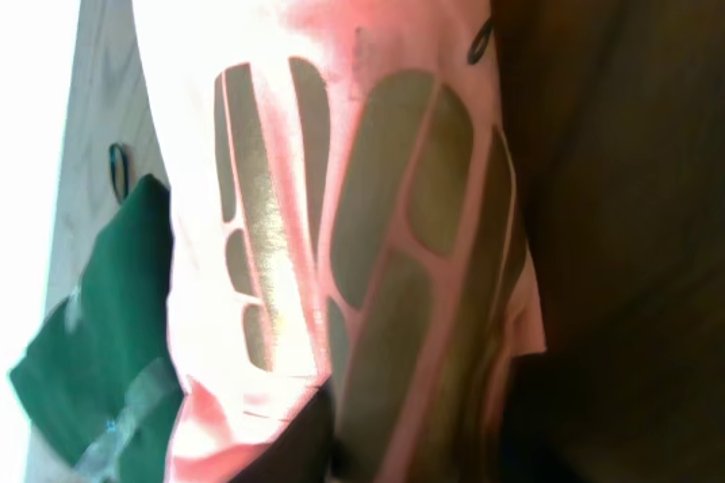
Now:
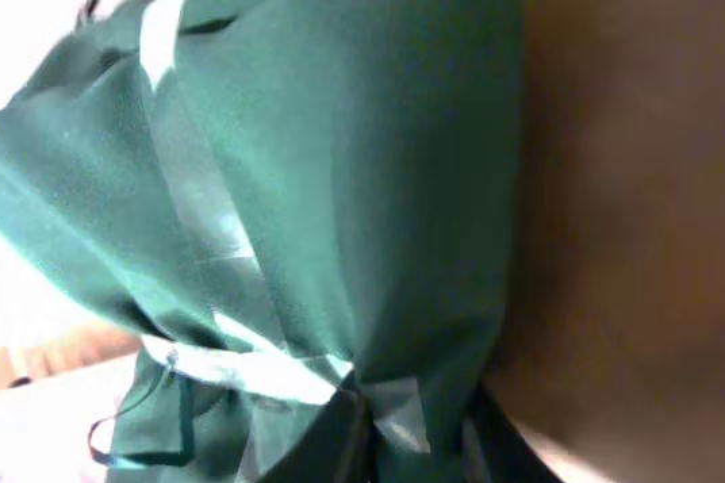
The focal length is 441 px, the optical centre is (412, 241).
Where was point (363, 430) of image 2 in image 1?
on the gripper
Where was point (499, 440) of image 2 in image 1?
on the gripper
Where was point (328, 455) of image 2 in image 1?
on the gripper
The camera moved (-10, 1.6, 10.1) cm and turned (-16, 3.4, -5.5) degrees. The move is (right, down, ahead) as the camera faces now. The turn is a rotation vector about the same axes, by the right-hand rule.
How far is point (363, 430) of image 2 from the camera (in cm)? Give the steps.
Same point in image 1: it moves with the camera, so can't triangulate
Estimated depth ~ 6.7 cm
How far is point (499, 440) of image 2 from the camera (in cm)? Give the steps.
Same point in image 1: it moves with the camera, so can't triangulate
Estimated depth ~ 6.3 cm
